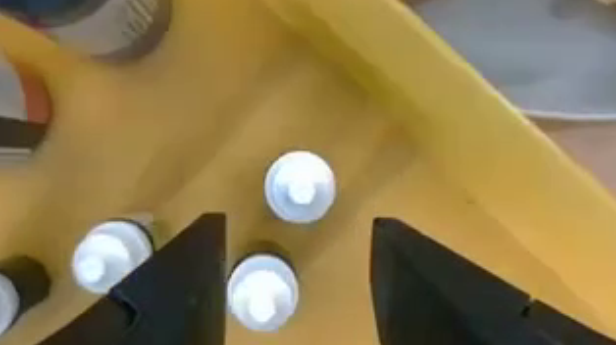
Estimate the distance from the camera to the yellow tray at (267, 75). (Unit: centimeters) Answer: 19.0 centimeters
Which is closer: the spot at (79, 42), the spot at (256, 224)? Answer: the spot at (79, 42)
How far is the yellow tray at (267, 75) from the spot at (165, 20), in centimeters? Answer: 3.4 centimeters
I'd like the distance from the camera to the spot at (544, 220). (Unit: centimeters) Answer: 16.8 centimeters
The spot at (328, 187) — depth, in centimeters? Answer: 15.1 centimeters
